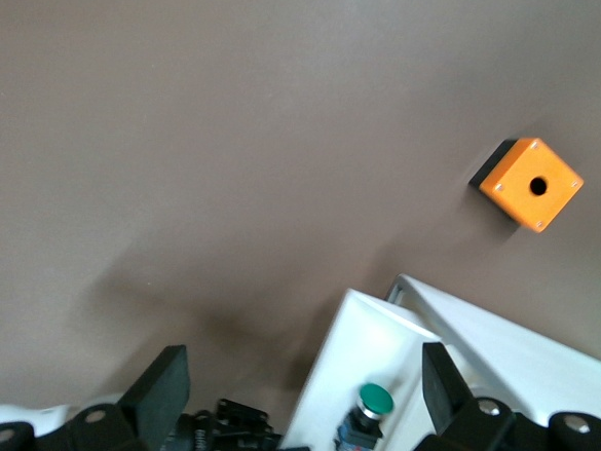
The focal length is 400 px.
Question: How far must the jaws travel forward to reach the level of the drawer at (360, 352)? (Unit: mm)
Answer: 240 mm.

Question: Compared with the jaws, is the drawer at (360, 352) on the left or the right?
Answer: Right.

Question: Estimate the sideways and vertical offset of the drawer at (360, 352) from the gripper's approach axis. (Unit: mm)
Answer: Right 43 mm; down 123 mm.

